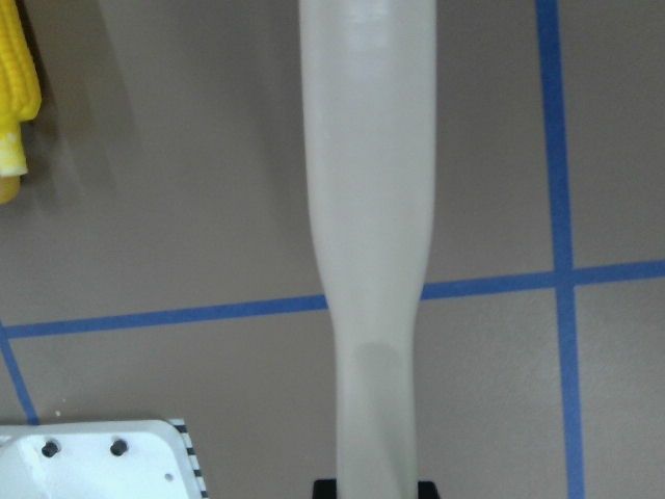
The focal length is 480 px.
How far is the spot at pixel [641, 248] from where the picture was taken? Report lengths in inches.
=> 10.1
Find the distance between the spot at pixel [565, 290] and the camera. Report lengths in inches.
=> 10.6
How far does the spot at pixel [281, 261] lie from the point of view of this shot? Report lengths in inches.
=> 11.7
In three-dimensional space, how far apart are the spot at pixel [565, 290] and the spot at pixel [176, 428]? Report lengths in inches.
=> 11.1
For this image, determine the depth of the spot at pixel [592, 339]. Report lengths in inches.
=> 10.8
